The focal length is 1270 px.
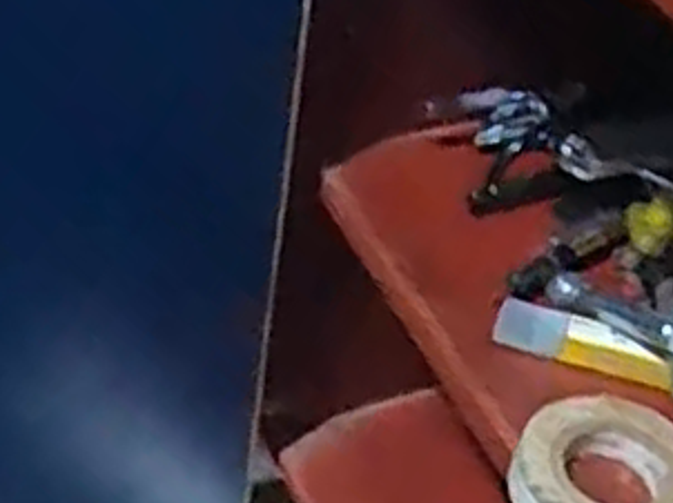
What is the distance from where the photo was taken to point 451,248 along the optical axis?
0.67 meters

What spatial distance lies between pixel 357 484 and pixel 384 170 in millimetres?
242

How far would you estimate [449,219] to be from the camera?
0.69 meters

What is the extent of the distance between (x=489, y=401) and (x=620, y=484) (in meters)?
0.07

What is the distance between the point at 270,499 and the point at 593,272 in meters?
0.35

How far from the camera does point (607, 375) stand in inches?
23.60

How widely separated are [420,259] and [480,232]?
0.04 meters

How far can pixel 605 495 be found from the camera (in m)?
0.56

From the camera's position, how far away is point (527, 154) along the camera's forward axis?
688 millimetres

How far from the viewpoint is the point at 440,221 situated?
68.4 cm

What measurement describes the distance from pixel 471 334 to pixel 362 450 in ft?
0.80

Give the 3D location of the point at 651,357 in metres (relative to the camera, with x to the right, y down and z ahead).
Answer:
(0.145, 0.049, 0.597)

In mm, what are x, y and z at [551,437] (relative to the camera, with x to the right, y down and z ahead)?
(93, 81, 552)

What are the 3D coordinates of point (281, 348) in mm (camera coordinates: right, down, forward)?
(-34, 60, 777)

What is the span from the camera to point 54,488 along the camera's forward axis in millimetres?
750

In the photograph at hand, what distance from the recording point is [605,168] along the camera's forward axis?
2.227ft

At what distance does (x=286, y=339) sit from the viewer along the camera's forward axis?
775 mm

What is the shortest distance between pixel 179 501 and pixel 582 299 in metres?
0.33
